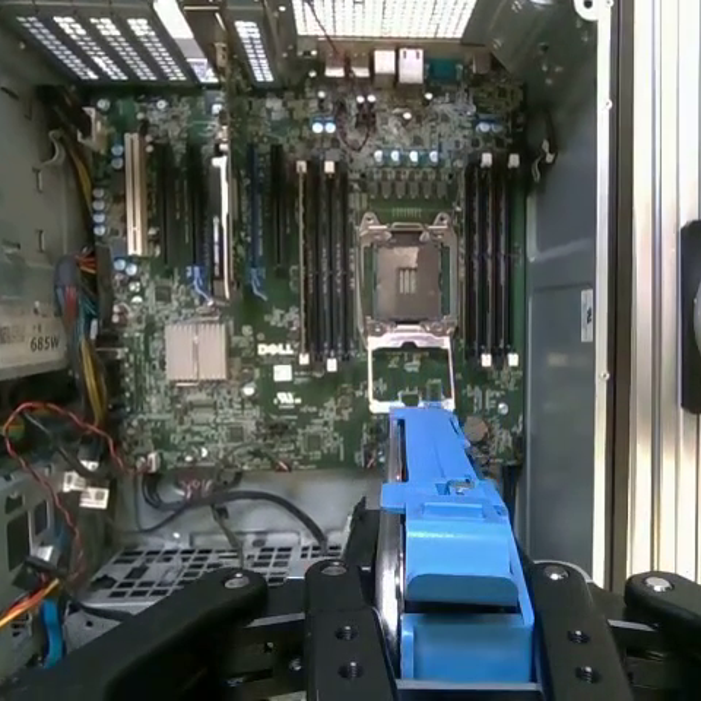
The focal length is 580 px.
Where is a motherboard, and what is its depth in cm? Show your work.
Position in the image: (313, 244)
Edge pixels: (105, 280), (522, 262)
Span in the image = √((522 − 105)² + (280 − 262)²) = 417 px
Physical span ≈ 31.4 cm
Distance = focal length × physical span / span in the image = 580 × 31.4 / 417 = 43.7 cm
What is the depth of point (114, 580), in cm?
39.8
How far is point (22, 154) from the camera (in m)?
0.347
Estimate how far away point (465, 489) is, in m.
0.131
